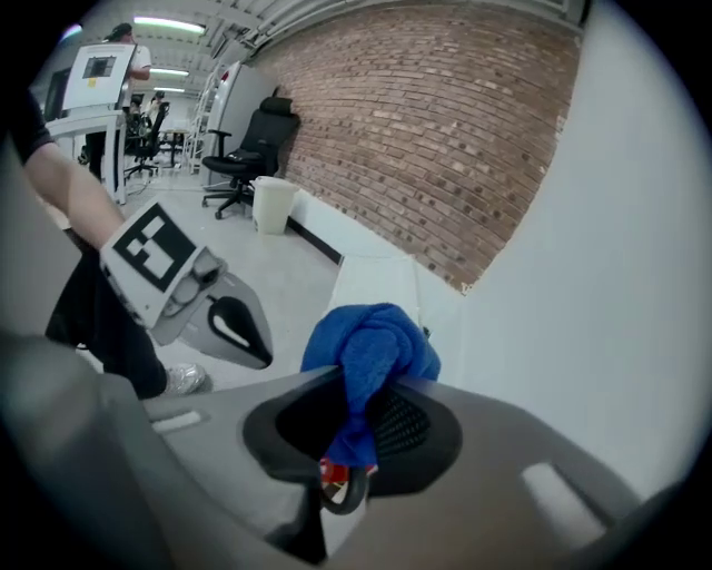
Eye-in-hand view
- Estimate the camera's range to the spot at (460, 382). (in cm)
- That's 32.0 cm.
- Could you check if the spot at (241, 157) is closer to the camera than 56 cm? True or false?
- false
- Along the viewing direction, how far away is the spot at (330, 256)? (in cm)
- It's 126.8 cm away.
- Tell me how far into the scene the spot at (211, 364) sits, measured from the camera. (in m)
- Around 0.416 m.
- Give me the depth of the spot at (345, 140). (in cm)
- About 97.7 cm from the camera.
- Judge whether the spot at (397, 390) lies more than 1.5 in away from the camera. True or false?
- true
